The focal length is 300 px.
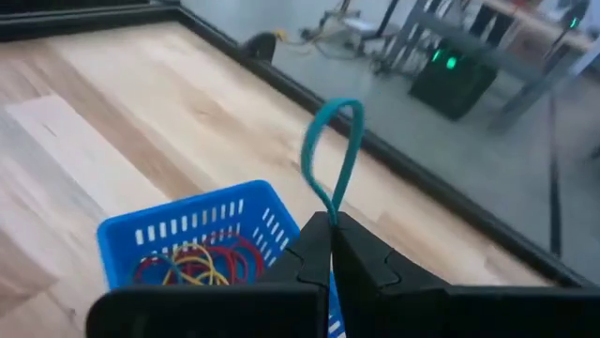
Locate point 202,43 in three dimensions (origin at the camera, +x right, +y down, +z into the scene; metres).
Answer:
(-0.150, -0.194, 0.463)

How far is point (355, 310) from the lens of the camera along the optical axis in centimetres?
7.4

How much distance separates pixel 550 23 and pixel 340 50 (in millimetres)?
1602

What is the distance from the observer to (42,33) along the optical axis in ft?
1.174

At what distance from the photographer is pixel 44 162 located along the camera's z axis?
0.250 metres

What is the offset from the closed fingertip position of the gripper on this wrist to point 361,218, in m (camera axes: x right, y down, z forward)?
(0.052, 0.030, 0.207)

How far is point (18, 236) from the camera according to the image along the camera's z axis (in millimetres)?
207

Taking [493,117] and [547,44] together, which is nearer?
[547,44]

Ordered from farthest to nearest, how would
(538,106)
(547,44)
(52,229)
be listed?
(538,106)
(547,44)
(52,229)

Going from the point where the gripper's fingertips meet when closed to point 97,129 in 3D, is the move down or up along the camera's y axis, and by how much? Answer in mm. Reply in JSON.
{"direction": "up", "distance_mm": 59}

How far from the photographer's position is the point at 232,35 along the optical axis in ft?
1.526

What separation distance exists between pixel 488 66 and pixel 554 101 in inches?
44.82

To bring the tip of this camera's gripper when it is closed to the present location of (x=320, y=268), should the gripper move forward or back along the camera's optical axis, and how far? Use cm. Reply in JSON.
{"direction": "back", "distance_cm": 4.3}

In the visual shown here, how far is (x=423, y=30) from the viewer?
8.664ft

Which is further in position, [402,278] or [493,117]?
[493,117]

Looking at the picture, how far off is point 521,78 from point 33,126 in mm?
2990

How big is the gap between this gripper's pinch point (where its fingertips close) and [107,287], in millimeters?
179

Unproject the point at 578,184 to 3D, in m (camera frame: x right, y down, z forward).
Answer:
(2.217, 0.108, 2.410)

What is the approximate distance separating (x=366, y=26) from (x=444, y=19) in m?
0.836

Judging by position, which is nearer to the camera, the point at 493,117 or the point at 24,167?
the point at 24,167

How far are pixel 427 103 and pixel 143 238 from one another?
2.794 meters

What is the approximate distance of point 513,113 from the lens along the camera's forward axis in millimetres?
2630

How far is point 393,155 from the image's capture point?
0.385 metres

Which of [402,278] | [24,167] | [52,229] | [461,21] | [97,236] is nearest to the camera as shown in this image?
[402,278]

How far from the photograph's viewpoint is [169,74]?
38.5 centimetres

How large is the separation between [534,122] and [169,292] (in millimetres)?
3752

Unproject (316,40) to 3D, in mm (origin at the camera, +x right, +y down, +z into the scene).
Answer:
(146, -1243, 2909)
